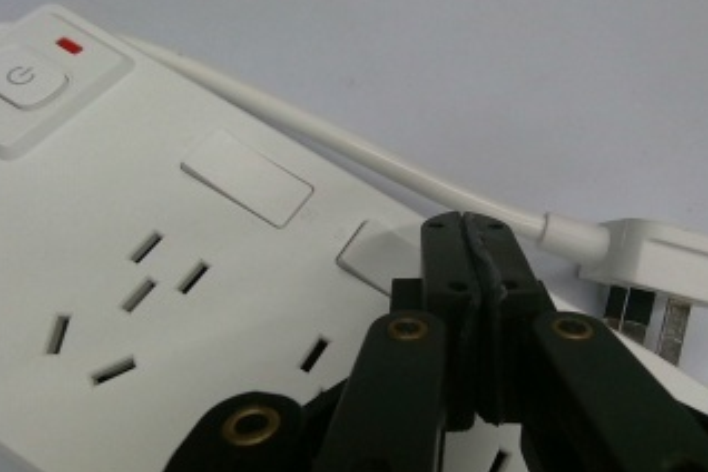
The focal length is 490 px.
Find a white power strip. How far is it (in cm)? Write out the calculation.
Location: (179, 257)
Opposite edges: (18, 452), (224, 103)
Span in the image = sqrt((224 - 18)^2 + (452 - 103)^2) = 405 px
True span ≈ 8.6 cm
Depth = focal length * true span / span in the image = 490 * 8.6 / 405 = 10.4 cm
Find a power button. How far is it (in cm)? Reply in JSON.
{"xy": [18, 74], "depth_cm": 11.4}
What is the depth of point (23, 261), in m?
0.100
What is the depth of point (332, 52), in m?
0.170
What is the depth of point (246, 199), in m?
0.113
